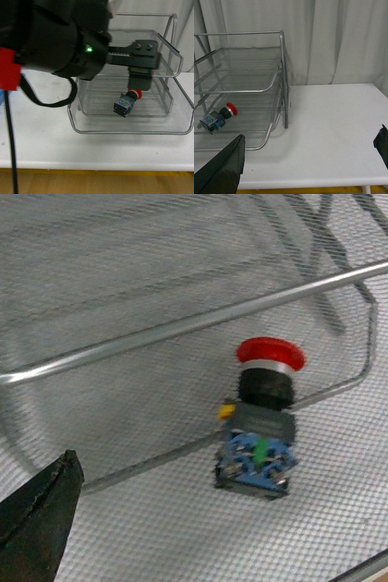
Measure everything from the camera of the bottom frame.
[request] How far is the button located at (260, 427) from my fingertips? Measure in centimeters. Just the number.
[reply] 11.2
